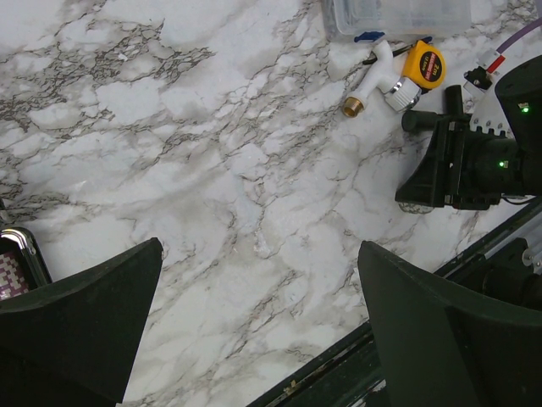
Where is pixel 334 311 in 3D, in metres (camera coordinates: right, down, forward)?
(0.078, 0.133, 0.424)

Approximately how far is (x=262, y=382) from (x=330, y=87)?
36.5 cm

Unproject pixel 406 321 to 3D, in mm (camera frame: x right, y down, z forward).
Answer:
(40, 34, 98)

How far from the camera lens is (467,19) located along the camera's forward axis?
1.391 feet

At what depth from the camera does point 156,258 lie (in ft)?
0.48

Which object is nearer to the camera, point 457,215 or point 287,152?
point 287,152

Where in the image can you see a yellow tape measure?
(422, 66)

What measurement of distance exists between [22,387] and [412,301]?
9.6cm

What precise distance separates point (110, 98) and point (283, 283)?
27.0 cm

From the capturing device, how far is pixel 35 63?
0.29 meters

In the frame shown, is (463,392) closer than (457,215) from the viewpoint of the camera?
Yes

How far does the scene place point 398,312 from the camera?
10.4cm

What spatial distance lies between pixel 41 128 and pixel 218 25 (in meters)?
0.20

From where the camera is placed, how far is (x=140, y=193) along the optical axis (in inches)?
13.05

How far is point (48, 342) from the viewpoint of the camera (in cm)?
7.6

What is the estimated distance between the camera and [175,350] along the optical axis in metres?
0.35

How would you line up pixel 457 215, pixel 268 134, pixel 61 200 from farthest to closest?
pixel 457 215
pixel 268 134
pixel 61 200

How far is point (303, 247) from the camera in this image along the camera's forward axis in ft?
1.32
